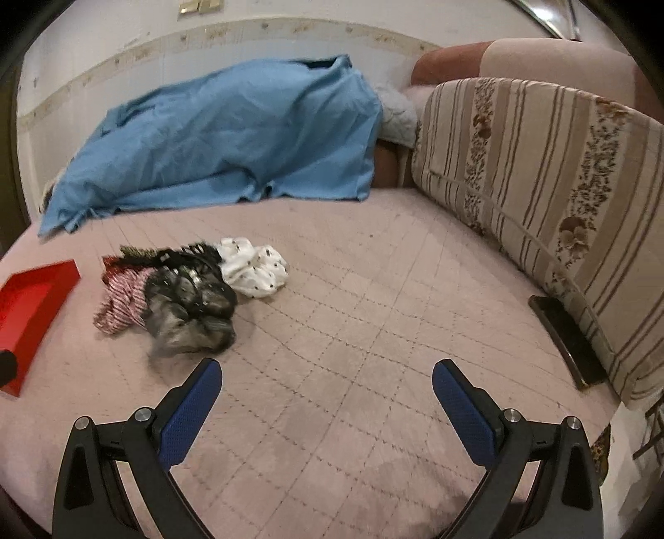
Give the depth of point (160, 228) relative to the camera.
around 15 inches
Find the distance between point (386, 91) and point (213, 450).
around 32 inches
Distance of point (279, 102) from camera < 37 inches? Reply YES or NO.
YES
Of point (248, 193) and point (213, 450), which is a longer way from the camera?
point (248, 193)
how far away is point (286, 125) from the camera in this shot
around 19 inches
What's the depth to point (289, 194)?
around 21 inches
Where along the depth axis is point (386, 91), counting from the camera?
around 22 inches
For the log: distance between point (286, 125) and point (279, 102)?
around 2 inches
